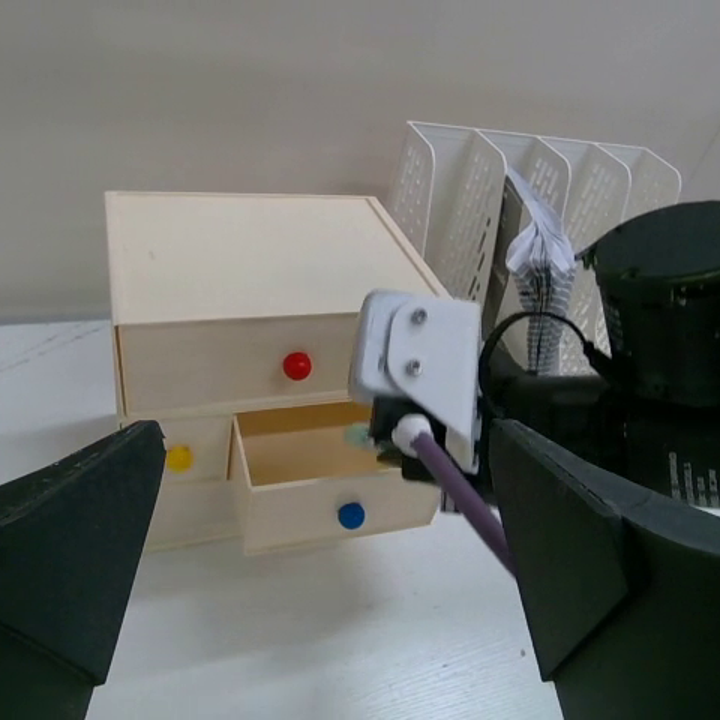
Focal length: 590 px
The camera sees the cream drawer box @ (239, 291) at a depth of 377 mm.
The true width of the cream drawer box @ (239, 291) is 221 mm.
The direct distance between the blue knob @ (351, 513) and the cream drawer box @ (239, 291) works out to 168 mm.
